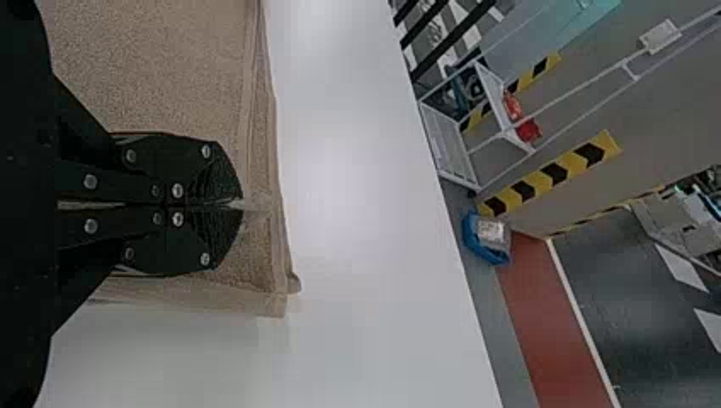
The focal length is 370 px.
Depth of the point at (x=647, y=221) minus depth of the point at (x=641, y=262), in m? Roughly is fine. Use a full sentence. The point at (x=647, y=221) sits deeper in the scene than the point at (x=641, y=262), by 0.9 m.
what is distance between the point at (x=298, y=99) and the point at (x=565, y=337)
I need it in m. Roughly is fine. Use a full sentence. The actual distance between the point at (x=298, y=99) and the point at (x=565, y=337) is close to 2.5 m.
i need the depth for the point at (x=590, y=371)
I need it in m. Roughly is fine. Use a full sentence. The z-distance from the camera to the point at (x=590, y=371) is 2.2 m.
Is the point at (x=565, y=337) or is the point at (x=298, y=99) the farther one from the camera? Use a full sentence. As for the point at (x=565, y=337) and the point at (x=298, y=99), the farther away is the point at (x=565, y=337).
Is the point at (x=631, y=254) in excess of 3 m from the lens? Yes
